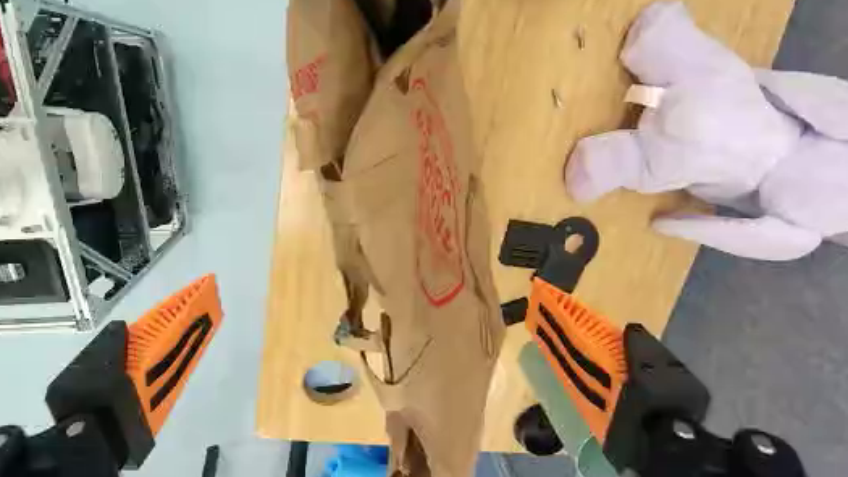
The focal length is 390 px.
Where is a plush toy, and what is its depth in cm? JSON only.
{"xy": [721, 138], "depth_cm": 37.2}
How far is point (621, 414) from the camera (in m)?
0.114
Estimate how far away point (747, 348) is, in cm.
50.5
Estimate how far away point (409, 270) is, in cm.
20.3
